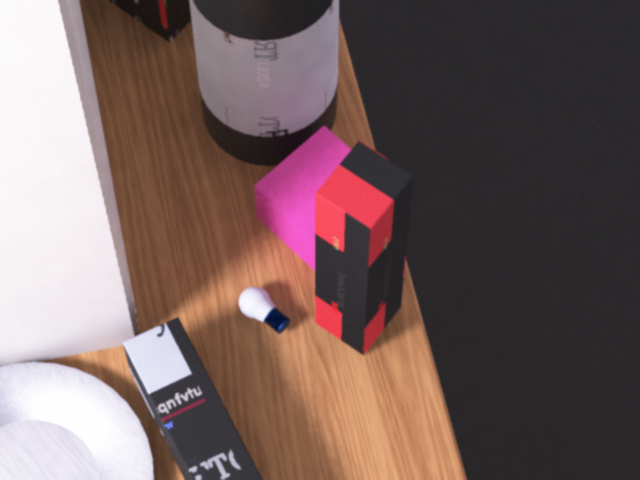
Input: How much distance separates the camera from point (38, 461)? Roughly is fine. Reply in plain English.
Output: Point (38, 461) is at a depth of 1142mm.
Input: Roughly how far is the box at pixel (361, 246) from the bulb at pixel (262, 308) in the actual scene? Roughly is fine. Reply in plain English.
Output: The Euclidean distance from the box at pixel (361, 246) to the bulb at pixel (262, 308) measures 150mm.
Input: camera to point (549, 289) distance pls
Roughly is fine. Reply in plain English.
Output: The estimated depth of point (549, 289) from the camera is 1877mm.
Input: Check whether the distance from the camera to the bulb at pixel (262, 308) exceeds 600mm.
Output: Yep
Input: Distance from point (38, 461) to point (242, 381)? Roughly is fine. Reply in plain English.
Output: Point (38, 461) lies at a distance from point (242, 381) of about 131mm.
Input: What's the depth to the box at pixel (361, 246)? Roughly is fine. Reply in plain English.
Output: From the look of it, the box at pixel (361, 246) is 1038mm from the camera.
Input: Guess how far point (242, 381) is from the lens. Roughly is fine. Reply in plain English.
Output: From the lens, point (242, 381) is about 1168mm away.
Input: What distance is point (30, 468) from the camera at? Roughly is fine. Reply in plain English.
Output: From the lens, point (30, 468) is about 1140mm away.
